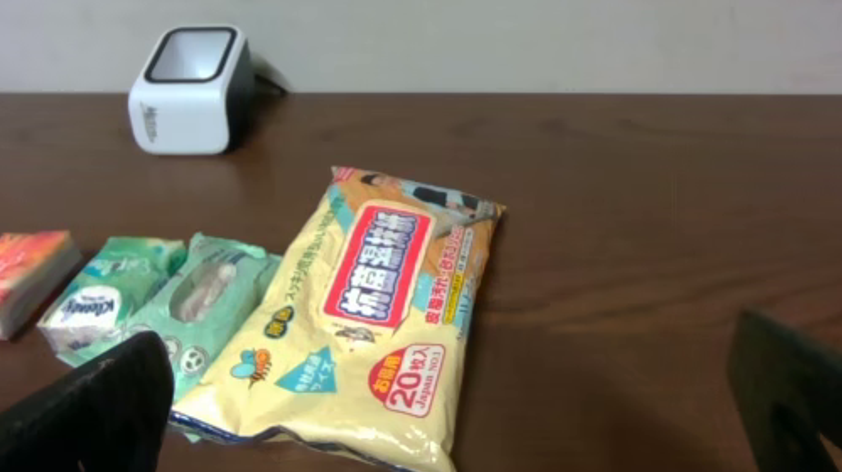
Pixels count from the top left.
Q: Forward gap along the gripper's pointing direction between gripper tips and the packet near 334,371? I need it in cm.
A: 12.8 cm
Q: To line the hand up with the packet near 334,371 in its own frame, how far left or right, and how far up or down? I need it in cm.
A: 5.0 cm to the left / 12.5 cm down
